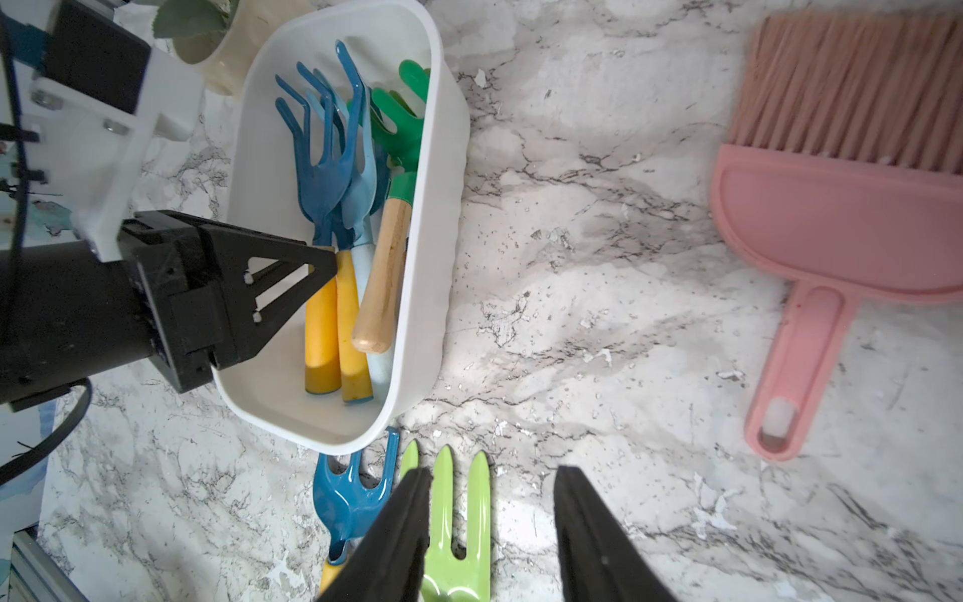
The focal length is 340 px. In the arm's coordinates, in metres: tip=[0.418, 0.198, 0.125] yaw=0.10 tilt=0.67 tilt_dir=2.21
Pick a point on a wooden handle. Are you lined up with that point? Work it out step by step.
Wooden handle: at (372, 337)
Going straight down, the gripper lands at: (558, 409)
Gap right in the image ≈ -0.091 m
Gap up in the image ≈ 0.039 m
Image right, in the arm's axes = (cos(yaw), sin(yaw)) = (cos(0.10), sin(0.10)) = (0.995, 0.100)
Image up, in the arm's axes = (-sin(yaw), cos(yaw)) = (-0.100, 0.995)
Move = gap right · image right + gap up · image up = -0.091 · (0.995, 0.100) + 0.039 · (-0.100, 0.995) = (-0.094, 0.030) m
Goal = tip + move = (0.418, 0.198) + (-0.094, 0.030) = (0.324, 0.228) m
Distance to move = √((-0.094)² + 0.030²) = 0.099 m
Lined up (within 0.02 m)? 0.099 ≥ 0.02, so no
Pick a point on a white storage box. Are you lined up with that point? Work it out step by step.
White storage box: at (386, 32)
Going straight down, the gripper lands at: (558, 409)
Gap right in the image ≈ -0.093 m
Gap up in the image ≈ 0.213 m
Image right, in the arm's axes = (cos(yaw), sin(yaw)) = (cos(0.10), sin(0.10)) = (0.995, 0.100)
Image up, in the arm's axes = (-sin(yaw), cos(yaw)) = (-0.100, 0.995)
Move = gap right · image right + gap up · image up = -0.093 · (0.995, 0.100) + 0.213 · (-0.100, 0.995) = (-0.114, 0.203) m
Goal = tip + move = (0.418, 0.198) + (-0.114, 0.203) = (0.304, 0.401) m
Distance to move = √((-0.114)² + 0.203²) = 0.233 m
Lined up (within 0.02 m)? 0.233 ≥ 0.02, so no
